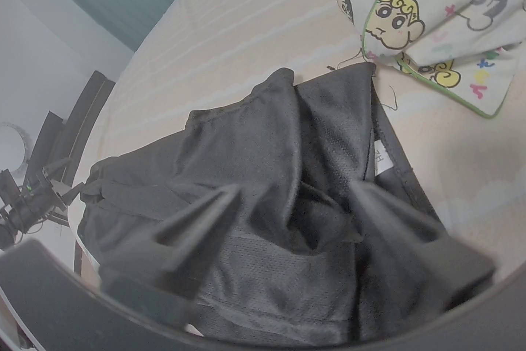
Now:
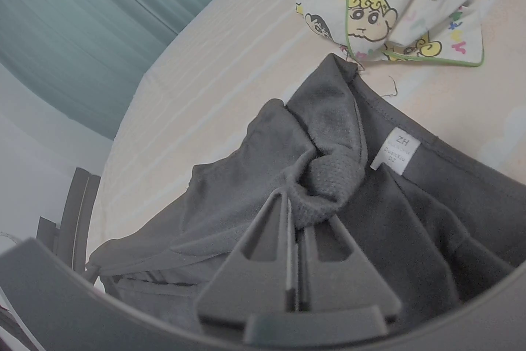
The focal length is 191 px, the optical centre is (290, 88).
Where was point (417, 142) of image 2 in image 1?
[390, 163]
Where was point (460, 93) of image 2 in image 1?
[455, 137]
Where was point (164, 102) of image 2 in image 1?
[187, 31]
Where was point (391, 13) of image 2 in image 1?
[418, 26]
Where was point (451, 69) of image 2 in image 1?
[459, 108]
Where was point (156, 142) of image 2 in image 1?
[170, 67]
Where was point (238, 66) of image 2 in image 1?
[261, 17]
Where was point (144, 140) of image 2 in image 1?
[160, 62]
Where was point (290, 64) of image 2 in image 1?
[308, 34]
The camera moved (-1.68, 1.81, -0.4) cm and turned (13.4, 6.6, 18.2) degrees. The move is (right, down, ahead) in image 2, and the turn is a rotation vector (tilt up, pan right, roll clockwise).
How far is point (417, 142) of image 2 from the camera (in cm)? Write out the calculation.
Match in image 1: (390, 163)
Lens distortion: too large to triangulate
Depth by eye ≈ 10.4 cm
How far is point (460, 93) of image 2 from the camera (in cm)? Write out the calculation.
Match in image 1: (455, 137)
Lens distortion: too large to triangulate
Depth by eye ≈ 10.5 cm
